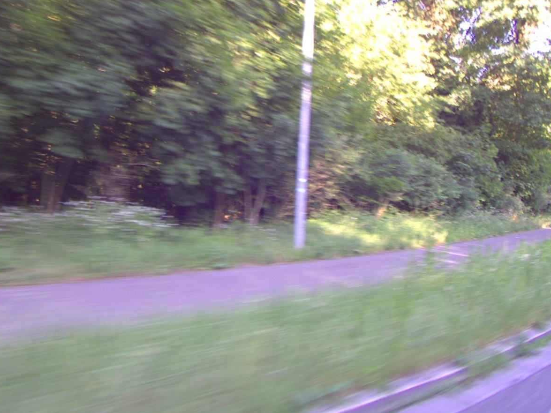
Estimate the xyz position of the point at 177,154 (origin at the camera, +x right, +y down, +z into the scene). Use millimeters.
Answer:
(-2005, -1012, 9280)

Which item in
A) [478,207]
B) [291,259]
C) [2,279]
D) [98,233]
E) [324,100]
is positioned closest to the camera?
[2,279]

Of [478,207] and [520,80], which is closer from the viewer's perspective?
[478,207]

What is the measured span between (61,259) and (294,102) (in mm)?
6877

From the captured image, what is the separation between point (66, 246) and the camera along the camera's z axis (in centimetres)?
737

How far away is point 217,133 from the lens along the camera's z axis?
993 cm

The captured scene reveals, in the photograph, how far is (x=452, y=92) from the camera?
22834 mm

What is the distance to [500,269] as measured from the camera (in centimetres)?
731

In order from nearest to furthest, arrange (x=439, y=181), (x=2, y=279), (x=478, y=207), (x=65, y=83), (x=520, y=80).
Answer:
(x=2, y=279) < (x=65, y=83) < (x=439, y=181) < (x=478, y=207) < (x=520, y=80)

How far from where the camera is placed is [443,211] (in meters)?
18.6

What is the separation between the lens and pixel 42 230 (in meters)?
8.03

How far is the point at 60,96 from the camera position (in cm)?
738

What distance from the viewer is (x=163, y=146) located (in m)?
8.73

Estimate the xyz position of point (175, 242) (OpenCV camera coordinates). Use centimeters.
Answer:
(-201, 68, 910)

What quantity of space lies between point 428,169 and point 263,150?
7930mm

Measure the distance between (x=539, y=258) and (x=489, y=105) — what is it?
20.7m

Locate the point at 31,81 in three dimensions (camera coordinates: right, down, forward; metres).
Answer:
(-3.83, -1.88, 6.94)

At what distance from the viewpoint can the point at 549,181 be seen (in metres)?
29.9

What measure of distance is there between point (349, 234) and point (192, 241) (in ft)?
13.4

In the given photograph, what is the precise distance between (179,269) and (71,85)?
340 cm

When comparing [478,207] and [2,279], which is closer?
[2,279]

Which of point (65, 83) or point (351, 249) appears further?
point (351, 249)

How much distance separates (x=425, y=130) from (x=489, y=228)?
466 cm
